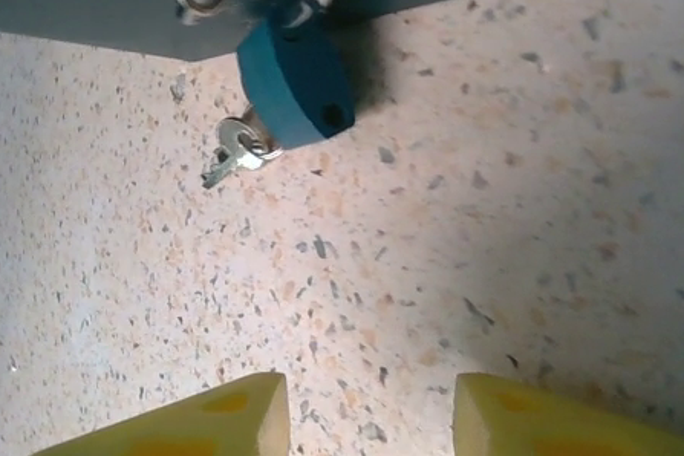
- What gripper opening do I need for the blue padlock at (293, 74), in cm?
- Looks like 1.9 cm.
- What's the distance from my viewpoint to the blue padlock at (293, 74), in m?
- 0.106 m, roughly.
